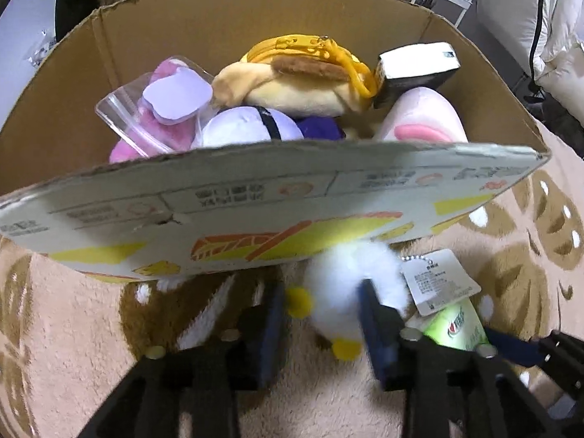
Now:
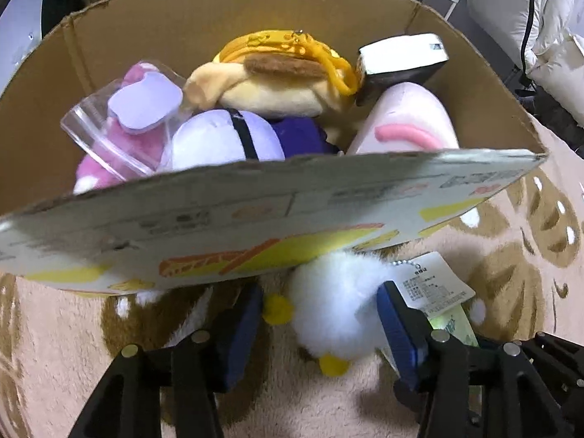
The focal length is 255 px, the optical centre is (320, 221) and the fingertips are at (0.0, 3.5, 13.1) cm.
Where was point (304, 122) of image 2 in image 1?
[326, 122]
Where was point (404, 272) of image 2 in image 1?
[417, 266]
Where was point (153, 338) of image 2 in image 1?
[173, 323]
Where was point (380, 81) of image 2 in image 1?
[397, 85]
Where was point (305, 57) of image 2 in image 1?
[329, 61]
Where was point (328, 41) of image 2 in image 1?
[349, 47]
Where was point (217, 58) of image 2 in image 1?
[244, 58]
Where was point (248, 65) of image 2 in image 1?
[275, 66]
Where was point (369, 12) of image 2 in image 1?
[386, 20]
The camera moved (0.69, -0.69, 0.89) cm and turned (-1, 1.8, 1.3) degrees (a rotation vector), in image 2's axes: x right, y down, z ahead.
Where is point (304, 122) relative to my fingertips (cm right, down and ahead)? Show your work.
In image 1: (326, 122)
Lens distortion: small
Without the rotation = (326, 122) rotated by (1, -1.8, -1.3) degrees = (316, 117)
Disparity in x = 316 - 304 = 12 px
Pixels from centre = 316 - 320 = -4 px
Depth = (focal length · move right - pixels from centre · move ahead) / disparity = (255 · 0.69 - (-4) · 0.89) / 12 = (175.95 - (-3.56)) / 12 = 179.51 / 12 = 15.0 cm
Right of the camera ≈ -1.0 cm
Down from the camera ≈ -6.1 cm
Offset = (right, down, depth) - fingertips = (-1.0, -6.1, 15.0) - (0.0, 3.5, 13.1) = (-1.0, -9.6, 1.9) cm
Is that point where the fingertips would close? no
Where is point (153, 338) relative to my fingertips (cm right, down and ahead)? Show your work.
In image 1: (173, 323)
Lens distortion: too large to triangulate
Estimated depth ≈ 11.2 cm
Right of the camera ≈ -9.6 cm
Down from the camera ≈ 6.7 cm
Offset = (right, down, depth) - fingertips = (-9.6, 6.7, 11.2) - (0.0, 3.5, 13.1) = (-9.6, 3.2, -1.9) cm
Is that point where the fingertips would close? no
